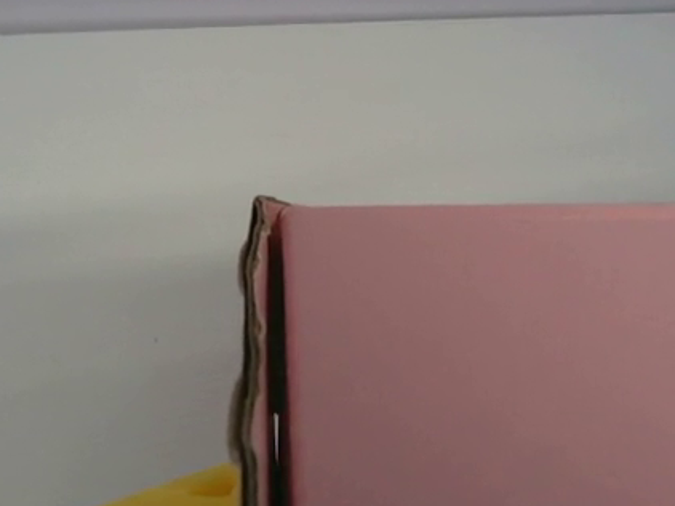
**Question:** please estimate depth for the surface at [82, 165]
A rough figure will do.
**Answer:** 0.35 m

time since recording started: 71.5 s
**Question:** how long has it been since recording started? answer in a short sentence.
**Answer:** it's been 71.5 s since recording started.

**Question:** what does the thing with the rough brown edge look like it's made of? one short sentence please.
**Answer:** it looks like it's made of cardboard.

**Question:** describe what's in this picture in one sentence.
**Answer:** a pink panel with a rough brown cardboard edge stands out against a plain pale background, with a bit of something yellow at the bottom.

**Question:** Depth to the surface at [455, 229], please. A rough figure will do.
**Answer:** 0.07 m

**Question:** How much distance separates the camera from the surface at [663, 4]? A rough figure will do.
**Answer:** 0.64 m

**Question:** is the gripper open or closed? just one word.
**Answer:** unclear

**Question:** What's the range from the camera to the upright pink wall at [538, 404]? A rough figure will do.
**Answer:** 0.06 m

